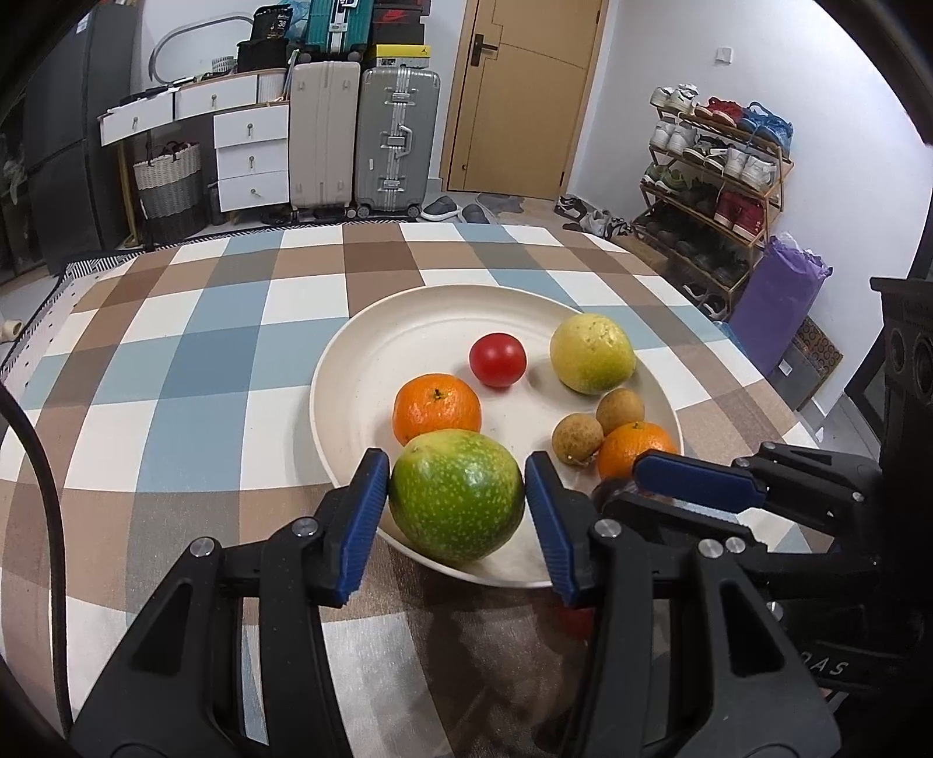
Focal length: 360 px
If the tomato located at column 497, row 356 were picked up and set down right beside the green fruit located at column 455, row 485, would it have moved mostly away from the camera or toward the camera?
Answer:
toward the camera
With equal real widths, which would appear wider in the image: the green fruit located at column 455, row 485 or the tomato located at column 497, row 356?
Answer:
the green fruit
